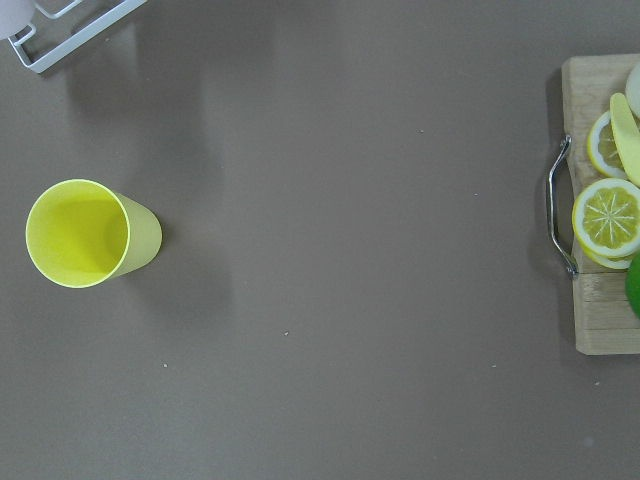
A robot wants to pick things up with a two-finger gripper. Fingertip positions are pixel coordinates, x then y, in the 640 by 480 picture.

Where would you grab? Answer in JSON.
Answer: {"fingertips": [[94, 294], [103, 175]]}

